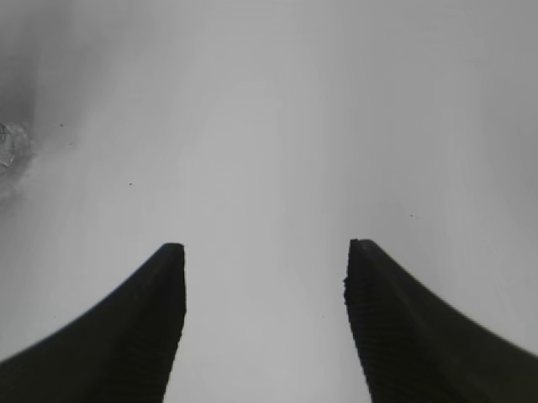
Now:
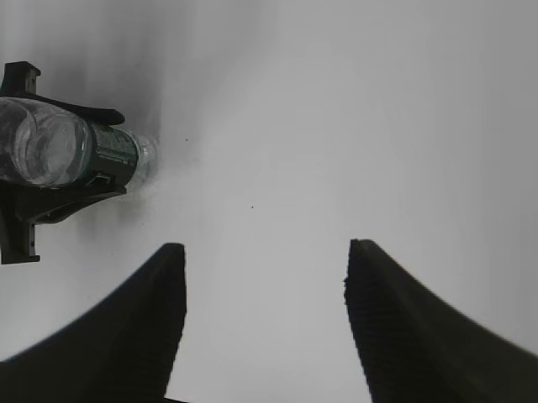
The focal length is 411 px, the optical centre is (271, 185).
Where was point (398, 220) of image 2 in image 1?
[270, 166]
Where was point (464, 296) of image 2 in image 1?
[332, 225]
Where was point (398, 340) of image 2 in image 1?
on the gripper
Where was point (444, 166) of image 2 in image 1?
[303, 115]
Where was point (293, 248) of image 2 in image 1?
[176, 206]
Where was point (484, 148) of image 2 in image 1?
[333, 96]
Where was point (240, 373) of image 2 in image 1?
hidden
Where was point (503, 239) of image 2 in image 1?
[357, 171]
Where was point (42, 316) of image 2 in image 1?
out of view
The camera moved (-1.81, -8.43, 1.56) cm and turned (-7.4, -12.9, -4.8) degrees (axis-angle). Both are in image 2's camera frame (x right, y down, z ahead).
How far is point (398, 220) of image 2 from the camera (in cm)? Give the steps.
Match in image 1: (270, 166)
Lens distortion: small
Without the rotation = (270, 166) rotated by (7.4, 12.9, 4.8) degrees = (369, 115)
Parallax in y = 115 − 220 = -105 px
Pixels from centre = 115 − 185 = -70 px
Depth = (focal length × move down − pixels from centre × move ahead) / parallax = (411 × (-8.43) − (-70) × 1.56) / (-105) = (-3464.73 − (-109.2)) / (-105) = -3355.53 / (-105) = 32.0 cm
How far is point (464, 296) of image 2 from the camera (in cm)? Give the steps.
Match in image 1: (332, 225)
Lens distortion: small
Without the rotation = (332, 225) rotated by (7.4, 12.9, 4.8) degrees = (429, 182)
Parallax in y = 182 − 296 = -114 px
Pixels from centre = 182 − 185 = -3 px
Depth = (focal length × move down − pixels from centre × move ahead) / parallax = (411 × (-8.43) − (-3) × 1.56) / (-114) = (-3464.73 − (-4.68)) / (-114) = -3460.05 / (-114) = 30.4 cm
